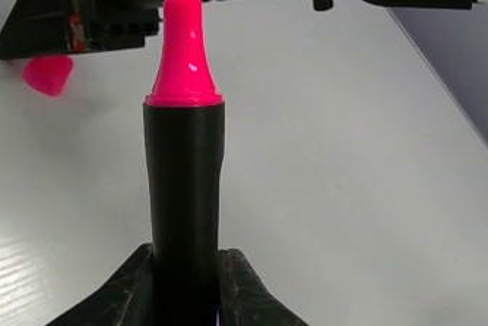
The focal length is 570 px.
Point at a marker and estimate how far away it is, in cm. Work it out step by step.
Pixel: (184, 107)
Edges: (151, 201), (218, 201)
Size in pixels = 218 - 151 = 67 px
Physical size ≈ 1.4 cm
Depth = focal length · physical size / size in pixels = 570 · 1.4 / 67 = 11.9 cm
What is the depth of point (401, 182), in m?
0.549
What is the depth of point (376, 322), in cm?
43.7
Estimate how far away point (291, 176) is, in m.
0.470
